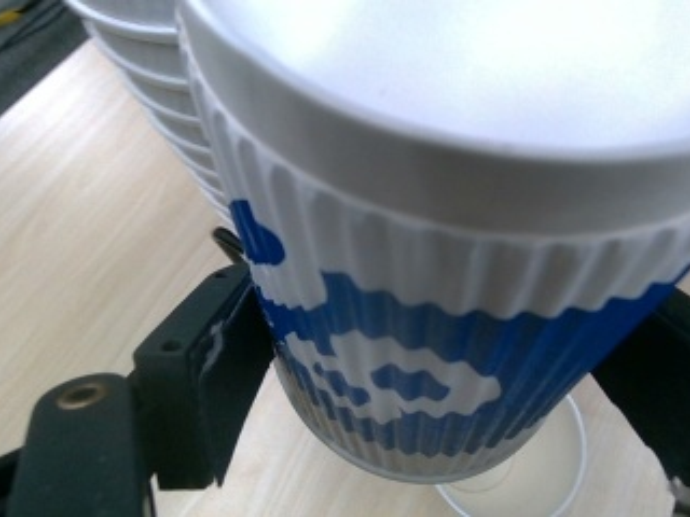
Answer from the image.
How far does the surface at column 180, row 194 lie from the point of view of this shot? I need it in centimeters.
Looks like 39.0cm.
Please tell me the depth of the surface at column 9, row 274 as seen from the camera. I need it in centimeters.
Depth: 37.1cm.
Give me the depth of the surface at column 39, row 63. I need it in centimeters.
The depth is 134.5cm.
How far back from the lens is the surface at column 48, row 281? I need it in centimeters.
Roughly 36.7cm from the viewpoint.
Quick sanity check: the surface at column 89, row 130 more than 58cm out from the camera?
no
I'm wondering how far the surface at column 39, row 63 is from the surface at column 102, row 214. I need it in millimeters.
It comes to 1256mm.
